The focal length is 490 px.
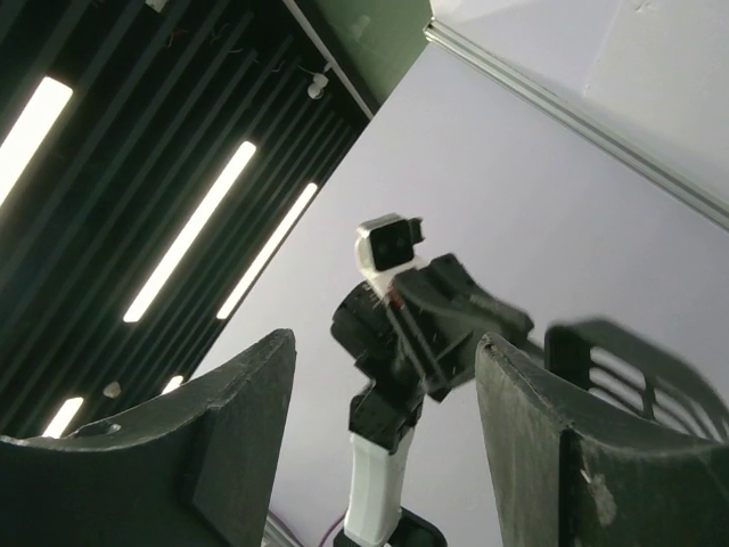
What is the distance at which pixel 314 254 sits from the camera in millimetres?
1054

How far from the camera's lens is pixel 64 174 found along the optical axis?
74.18 inches

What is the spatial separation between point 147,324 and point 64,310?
58.1cm

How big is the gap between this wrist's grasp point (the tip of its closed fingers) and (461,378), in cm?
23.4

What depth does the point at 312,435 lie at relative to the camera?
1041mm

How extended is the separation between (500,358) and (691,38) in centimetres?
63.2

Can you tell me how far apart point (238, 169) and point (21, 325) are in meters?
1.217

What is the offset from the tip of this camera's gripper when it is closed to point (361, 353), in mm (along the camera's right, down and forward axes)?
(-8, 61, 350)

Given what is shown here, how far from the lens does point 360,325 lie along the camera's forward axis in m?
0.484

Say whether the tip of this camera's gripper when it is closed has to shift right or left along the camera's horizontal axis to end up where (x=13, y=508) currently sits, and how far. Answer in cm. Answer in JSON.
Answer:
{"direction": "left", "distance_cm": 3.7}

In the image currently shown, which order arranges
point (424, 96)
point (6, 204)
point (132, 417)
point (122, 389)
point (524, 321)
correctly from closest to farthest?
point (132, 417) → point (524, 321) → point (424, 96) → point (6, 204) → point (122, 389)

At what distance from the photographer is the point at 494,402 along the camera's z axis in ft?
0.382

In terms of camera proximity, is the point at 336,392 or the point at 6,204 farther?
the point at 6,204

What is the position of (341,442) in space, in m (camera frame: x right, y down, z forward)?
(-0.047, 0.351, 1.022)

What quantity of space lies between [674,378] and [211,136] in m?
2.423

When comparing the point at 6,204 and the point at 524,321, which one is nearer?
the point at 524,321

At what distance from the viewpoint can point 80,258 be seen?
2200 mm

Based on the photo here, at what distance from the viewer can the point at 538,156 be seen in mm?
932

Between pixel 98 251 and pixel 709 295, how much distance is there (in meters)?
2.316

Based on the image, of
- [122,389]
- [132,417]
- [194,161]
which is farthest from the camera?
[122,389]

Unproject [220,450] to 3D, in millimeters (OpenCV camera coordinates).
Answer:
(-25, 31, 87)

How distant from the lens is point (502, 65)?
3.094 ft

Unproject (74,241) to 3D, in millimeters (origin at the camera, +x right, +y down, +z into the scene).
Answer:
(-1229, -137, 2158)

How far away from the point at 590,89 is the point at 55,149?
1.812 m

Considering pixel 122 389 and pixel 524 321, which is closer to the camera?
pixel 524 321

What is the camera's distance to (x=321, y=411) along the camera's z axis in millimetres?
1037

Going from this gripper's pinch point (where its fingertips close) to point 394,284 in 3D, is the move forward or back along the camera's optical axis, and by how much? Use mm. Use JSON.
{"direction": "forward", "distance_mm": 250}
